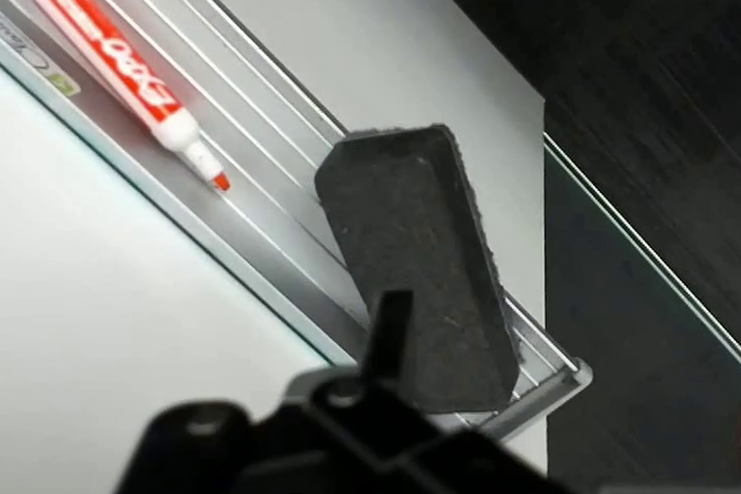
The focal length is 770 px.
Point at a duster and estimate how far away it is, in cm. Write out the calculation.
Position in the image: (416, 264)
Edges: (374, 130), (470, 412)
Apparent size = sqrt((470 - 374)^2 + (412 - 130)^2) = 298 px
Real size ≈ 12.7 cm
Depth = focal length * real size / apparent size = 770 * 12.7 / 298 = 32.8 cm
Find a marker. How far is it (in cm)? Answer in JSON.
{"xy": [111, 58], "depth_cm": 30.5}
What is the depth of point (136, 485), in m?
0.095
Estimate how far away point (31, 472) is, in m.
0.213
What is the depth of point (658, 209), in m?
1.486
